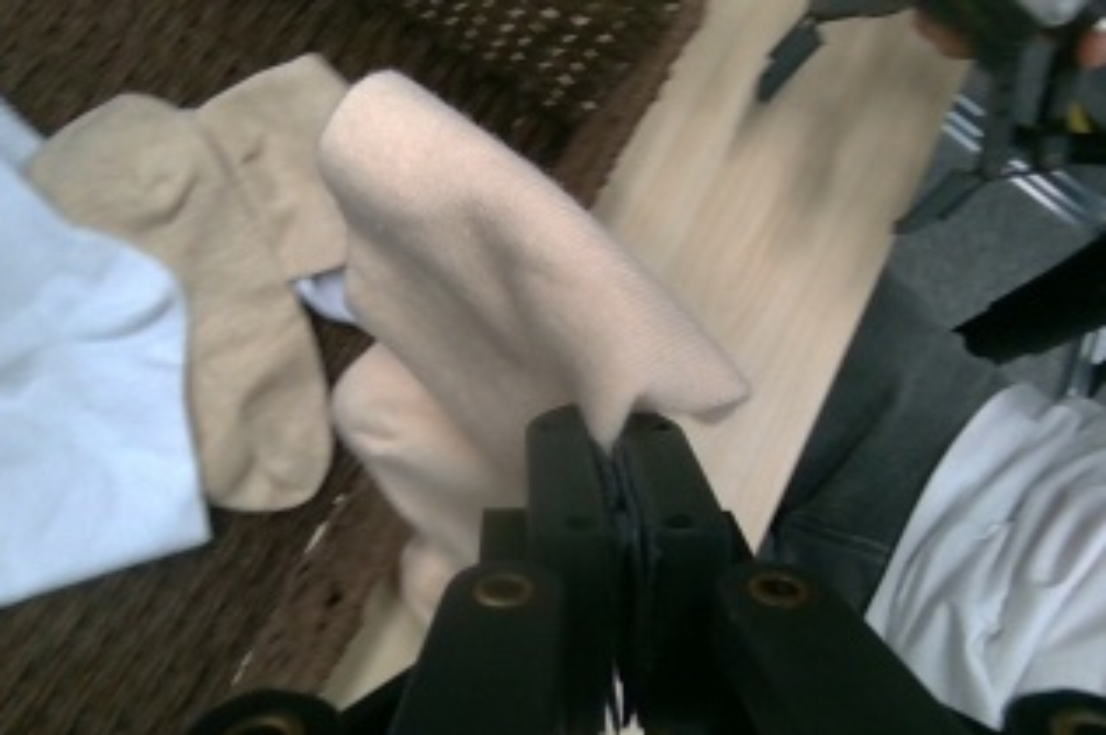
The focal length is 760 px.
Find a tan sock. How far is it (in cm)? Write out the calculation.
Position in the image: (218, 264)
Endpoints: (181, 108), (270, 508)
Size in the image = √((270 − 181)² + (508 − 108)²) = 410 px
True size ≈ 15.6 cm
Distance = focal length × true size / size in the image = 760 × 15.6 / 410 = 28.9 cm
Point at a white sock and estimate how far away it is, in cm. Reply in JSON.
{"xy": [47, 383], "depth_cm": 27.9}
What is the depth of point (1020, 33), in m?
0.313
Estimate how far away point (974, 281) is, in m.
1.206
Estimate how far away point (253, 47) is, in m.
0.323
